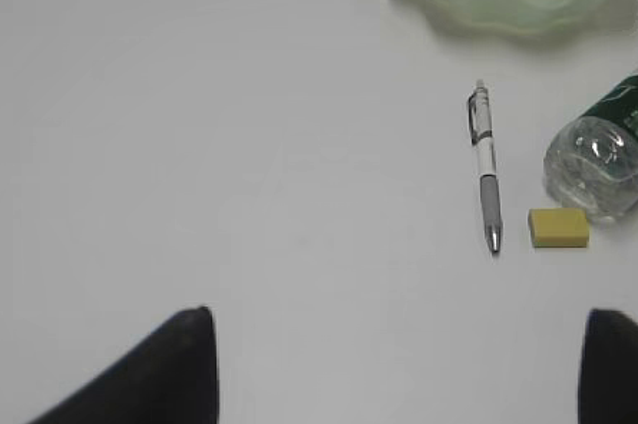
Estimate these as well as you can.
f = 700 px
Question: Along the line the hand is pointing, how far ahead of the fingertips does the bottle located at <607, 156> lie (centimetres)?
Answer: 27.7

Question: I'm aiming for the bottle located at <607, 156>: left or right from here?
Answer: right

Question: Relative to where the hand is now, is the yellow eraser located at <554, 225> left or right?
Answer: right

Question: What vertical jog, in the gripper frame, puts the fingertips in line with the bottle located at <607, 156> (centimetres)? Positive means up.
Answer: -6.4

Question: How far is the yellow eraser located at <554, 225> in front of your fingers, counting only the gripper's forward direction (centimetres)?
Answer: 27.4

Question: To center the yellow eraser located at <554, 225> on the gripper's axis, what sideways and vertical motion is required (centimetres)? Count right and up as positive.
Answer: 9.8, -10.5

